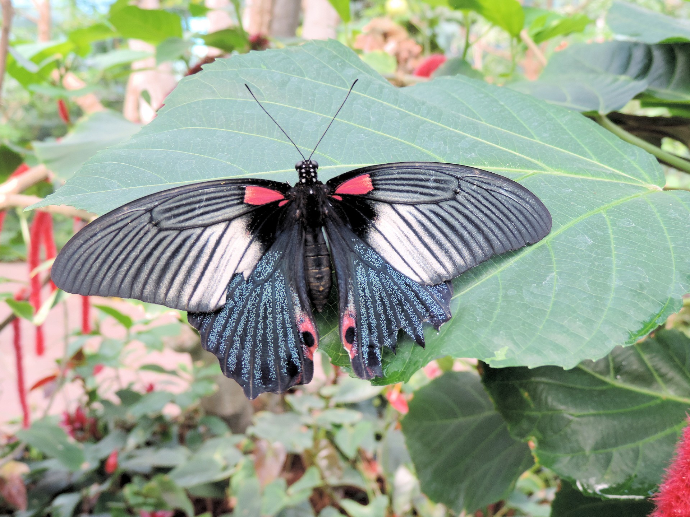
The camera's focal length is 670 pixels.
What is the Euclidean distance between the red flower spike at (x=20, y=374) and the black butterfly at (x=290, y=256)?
Best guess: 0.218m.
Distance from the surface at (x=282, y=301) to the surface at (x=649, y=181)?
Roughly 0.095m in a straight line.
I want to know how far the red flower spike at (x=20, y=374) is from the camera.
Depth: 0.326m.
